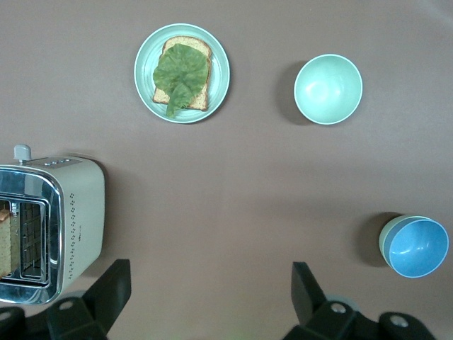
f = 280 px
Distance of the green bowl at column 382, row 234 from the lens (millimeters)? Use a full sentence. The z-distance from the camera to the green bowl at column 382, row 234 is 611 mm.
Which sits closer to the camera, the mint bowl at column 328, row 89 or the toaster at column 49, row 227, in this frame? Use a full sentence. Out of the mint bowl at column 328, row 89 and the toaster at column 49, row 227, closest to the camera is the toaster.
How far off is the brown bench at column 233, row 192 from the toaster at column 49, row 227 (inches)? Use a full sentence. A straight line from the toaster at column 49, row 227 to the brown bench at column 233, row 192 would be 14.3 in long.
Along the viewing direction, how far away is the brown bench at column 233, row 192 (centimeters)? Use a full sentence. The brown bench at column 233, row 192 has a depth from the camera of 63.1 cm.
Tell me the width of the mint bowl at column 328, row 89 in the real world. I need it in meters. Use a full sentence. The span of the mint bowl at column 328, row 89 from edge to edge is 0.134 m.
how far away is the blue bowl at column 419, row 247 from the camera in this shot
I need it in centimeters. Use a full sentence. From where the picture was taken, the blue bowl at column 419, row 247 is about 61.8 cm away.
